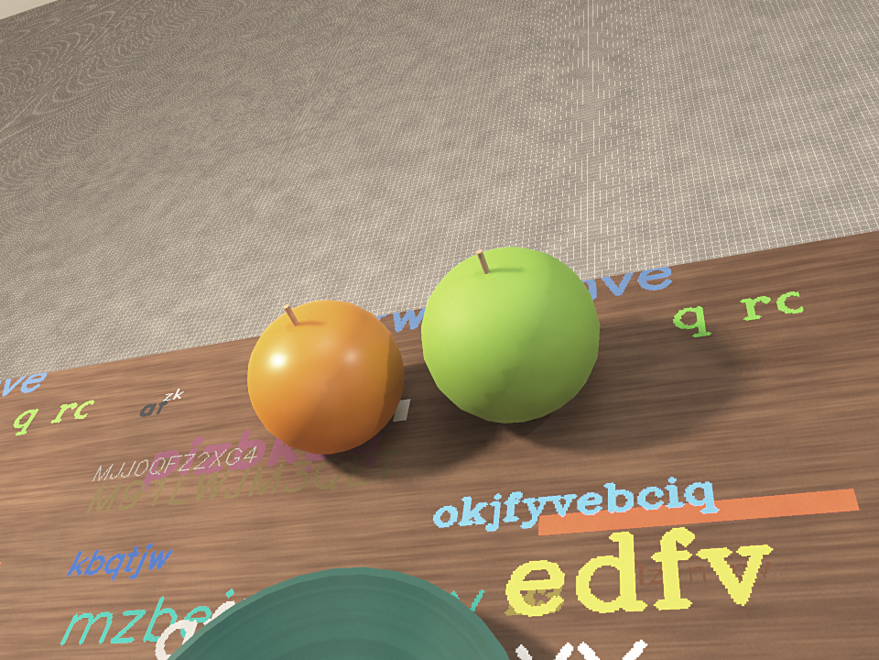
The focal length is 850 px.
The spot at pixel (x=461, y=316) lies at roughly 319 millimetres from the camera.
The range from the camera to the spot at pixel (x=533, y=500) is 323 millimetres.
The spot at pixel (x=25, y=42) is at a depth of 4348 millimetres.
Measured point to point, the spot at pixel (x=25, y=42) and the spot at pixel (x=48, y=510) are 4655 millimetres apart.
